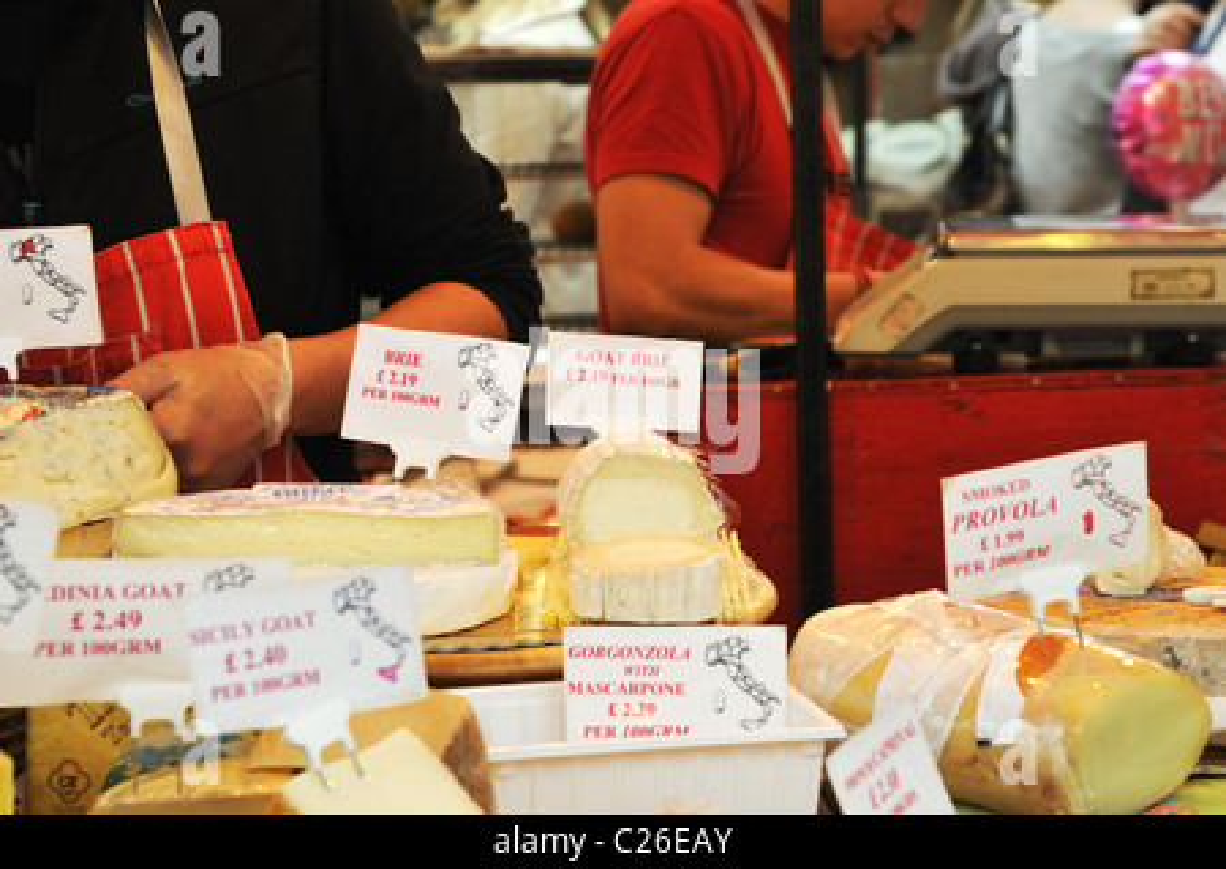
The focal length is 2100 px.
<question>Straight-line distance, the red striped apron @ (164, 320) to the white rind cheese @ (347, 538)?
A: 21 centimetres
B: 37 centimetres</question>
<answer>B</answer>
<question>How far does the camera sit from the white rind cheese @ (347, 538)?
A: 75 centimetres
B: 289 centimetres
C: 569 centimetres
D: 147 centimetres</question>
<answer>D</answer>
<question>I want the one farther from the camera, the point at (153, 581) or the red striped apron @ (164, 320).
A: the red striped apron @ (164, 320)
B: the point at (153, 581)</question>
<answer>A</answer>
